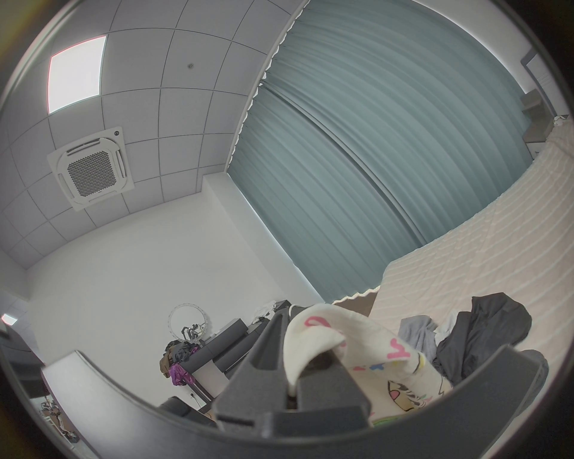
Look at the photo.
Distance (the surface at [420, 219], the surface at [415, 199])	0.18 m
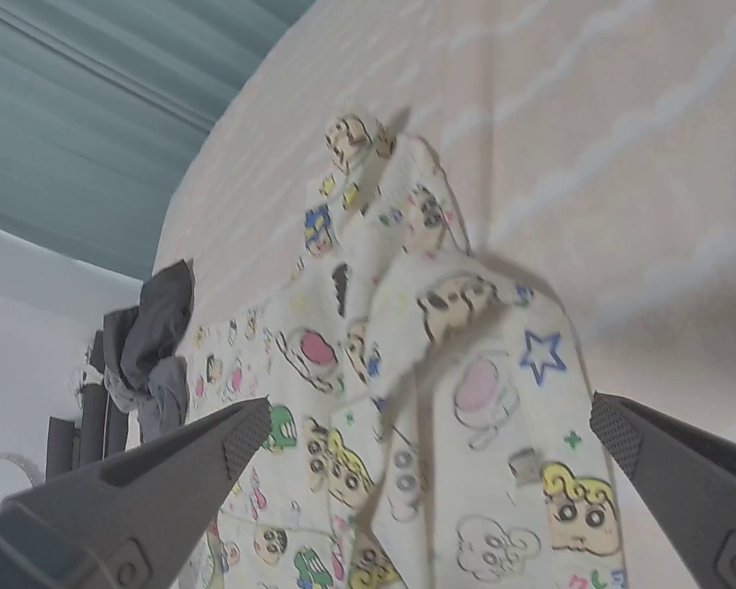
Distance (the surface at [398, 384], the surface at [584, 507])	0.10 m
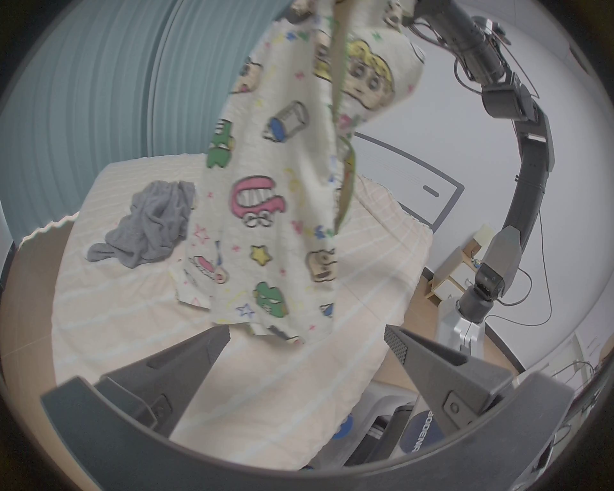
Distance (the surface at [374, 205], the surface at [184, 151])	1.58 m
